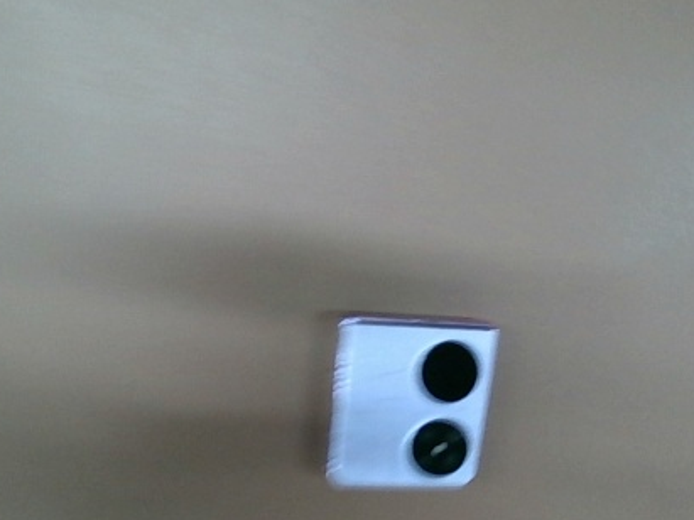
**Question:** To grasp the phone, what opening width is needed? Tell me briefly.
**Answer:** The phone: about 0.080 m.

